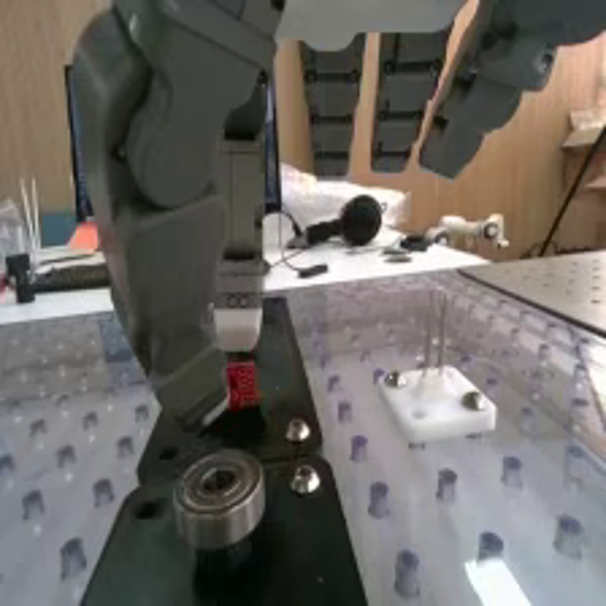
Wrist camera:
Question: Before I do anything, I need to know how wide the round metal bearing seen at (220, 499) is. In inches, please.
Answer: 0.9 inches

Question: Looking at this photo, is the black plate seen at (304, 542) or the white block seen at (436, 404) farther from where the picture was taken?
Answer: the white block

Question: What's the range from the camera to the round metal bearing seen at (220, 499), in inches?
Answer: 3.6 inches

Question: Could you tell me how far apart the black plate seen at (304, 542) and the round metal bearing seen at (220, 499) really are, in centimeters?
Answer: 2.5 centimeters

